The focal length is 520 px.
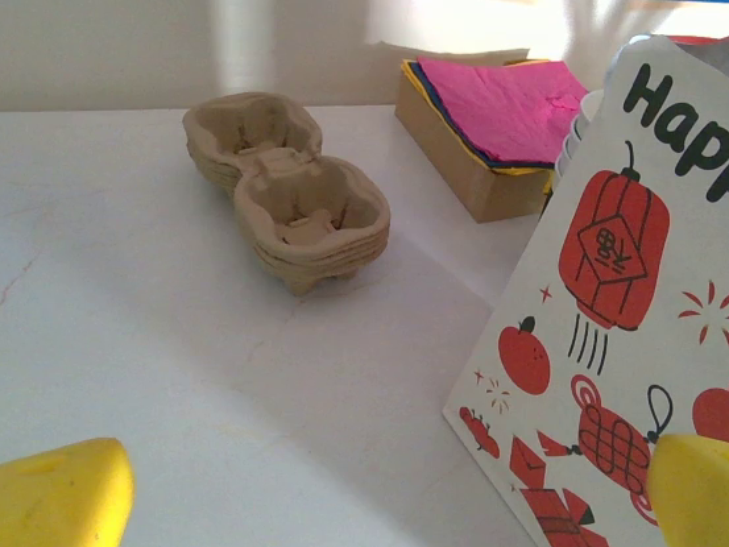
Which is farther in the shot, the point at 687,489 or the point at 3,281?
the point at 3,281

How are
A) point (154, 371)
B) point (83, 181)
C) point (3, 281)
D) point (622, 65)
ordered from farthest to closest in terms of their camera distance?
1. point (83, 181)
2. point (3, 281)
3. point (154, 371)
4. point (622, 65)

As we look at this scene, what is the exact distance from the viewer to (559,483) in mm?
258

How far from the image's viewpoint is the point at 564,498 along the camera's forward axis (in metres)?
0.258

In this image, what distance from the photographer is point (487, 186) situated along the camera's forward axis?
471 mm

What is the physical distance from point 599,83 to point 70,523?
32.07 inches

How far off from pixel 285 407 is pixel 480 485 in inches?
5.30

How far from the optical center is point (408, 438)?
1.113 feet

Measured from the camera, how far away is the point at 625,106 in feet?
0.567

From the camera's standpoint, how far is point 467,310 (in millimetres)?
422

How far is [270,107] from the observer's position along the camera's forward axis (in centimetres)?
48.0

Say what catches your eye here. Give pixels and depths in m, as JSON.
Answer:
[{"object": "bag", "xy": [591, 390], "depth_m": 0.220}]

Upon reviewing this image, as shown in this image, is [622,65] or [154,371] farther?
[154,371]

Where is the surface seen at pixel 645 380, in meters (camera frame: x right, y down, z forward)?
(0.106, 0.040, 0.192)

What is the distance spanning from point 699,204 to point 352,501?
0.244 m

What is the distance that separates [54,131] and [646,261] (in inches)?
21.68

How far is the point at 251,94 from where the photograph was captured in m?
0.476

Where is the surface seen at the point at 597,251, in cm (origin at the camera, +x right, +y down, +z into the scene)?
(9.1, -0.9, 19.9)
